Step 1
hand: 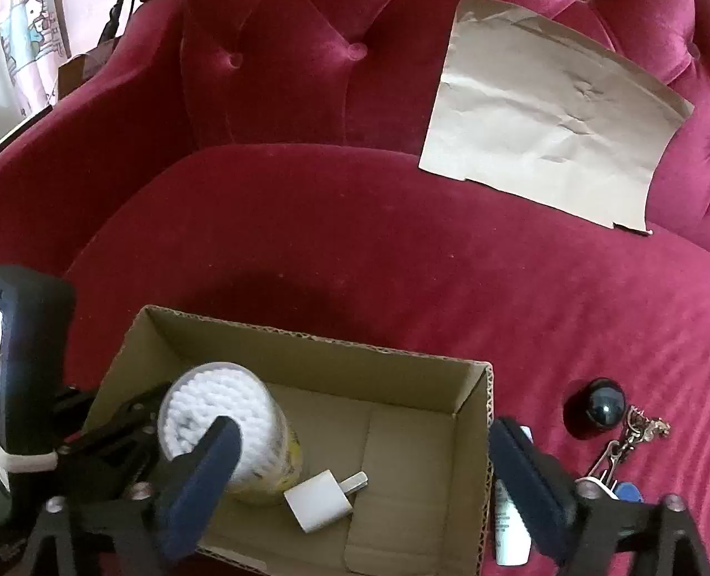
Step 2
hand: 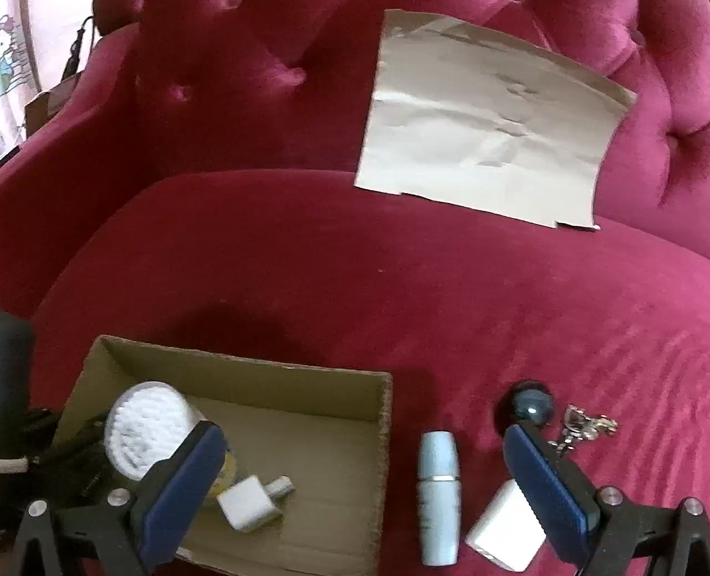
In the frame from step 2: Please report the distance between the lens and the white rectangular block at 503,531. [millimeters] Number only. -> 148
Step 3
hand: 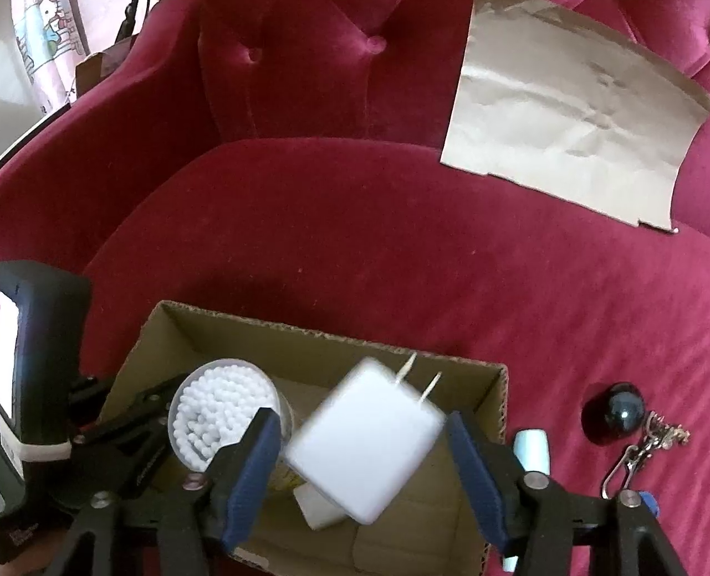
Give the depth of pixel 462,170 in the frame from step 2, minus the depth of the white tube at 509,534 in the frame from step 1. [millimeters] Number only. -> 241
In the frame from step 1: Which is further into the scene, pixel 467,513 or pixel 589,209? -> pixel 589,209
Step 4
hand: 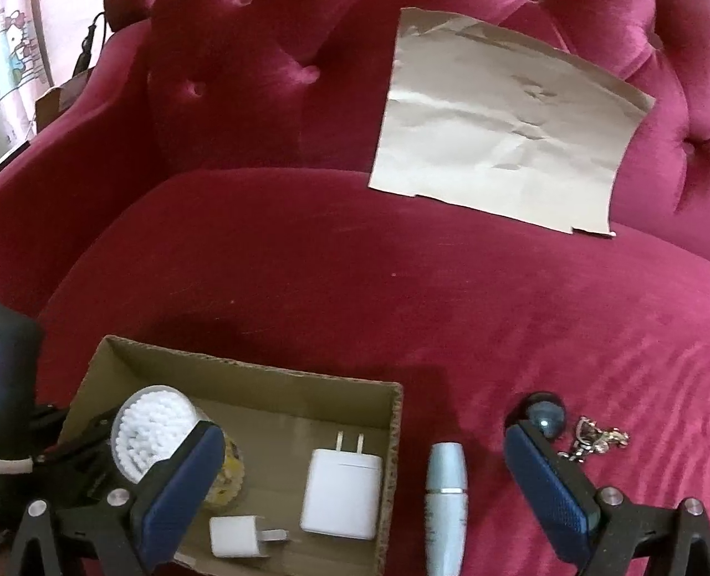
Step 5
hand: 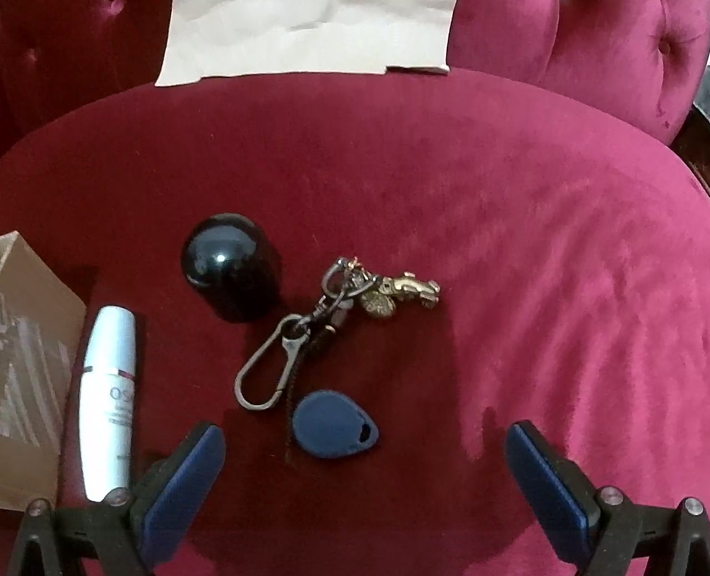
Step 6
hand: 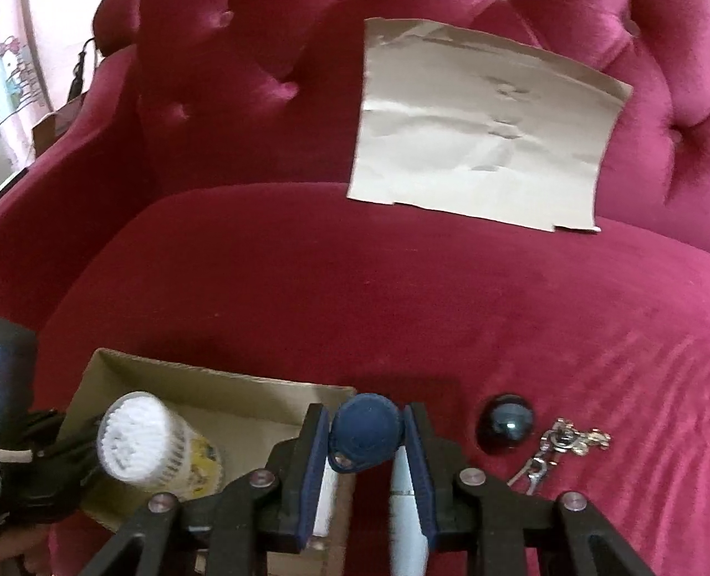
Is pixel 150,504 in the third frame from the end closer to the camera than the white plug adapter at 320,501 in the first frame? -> yes
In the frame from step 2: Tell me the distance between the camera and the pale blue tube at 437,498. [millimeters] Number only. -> 168
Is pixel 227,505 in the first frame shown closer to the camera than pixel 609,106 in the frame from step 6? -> yes
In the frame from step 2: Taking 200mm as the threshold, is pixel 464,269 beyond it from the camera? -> yes
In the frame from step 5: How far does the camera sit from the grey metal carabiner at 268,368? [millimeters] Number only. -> 137
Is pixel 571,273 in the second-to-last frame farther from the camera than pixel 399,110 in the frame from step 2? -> no
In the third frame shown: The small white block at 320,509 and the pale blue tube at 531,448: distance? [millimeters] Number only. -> 124
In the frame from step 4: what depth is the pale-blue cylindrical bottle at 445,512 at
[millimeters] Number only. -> 160
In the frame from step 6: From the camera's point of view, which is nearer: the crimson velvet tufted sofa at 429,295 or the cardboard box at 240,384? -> cardboard box
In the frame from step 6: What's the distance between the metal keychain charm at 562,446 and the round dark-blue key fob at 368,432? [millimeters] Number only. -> 172
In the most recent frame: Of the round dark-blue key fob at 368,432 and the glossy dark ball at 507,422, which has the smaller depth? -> round dark-blue key fob
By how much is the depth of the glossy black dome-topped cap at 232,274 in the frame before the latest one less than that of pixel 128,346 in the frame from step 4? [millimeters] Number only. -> 71
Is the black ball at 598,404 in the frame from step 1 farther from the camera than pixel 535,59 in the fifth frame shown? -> no
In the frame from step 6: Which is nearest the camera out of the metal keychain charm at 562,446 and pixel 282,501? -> pixel 282,501
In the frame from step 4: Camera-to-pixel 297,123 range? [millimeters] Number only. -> 422
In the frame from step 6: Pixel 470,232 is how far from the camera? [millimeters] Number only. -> 345
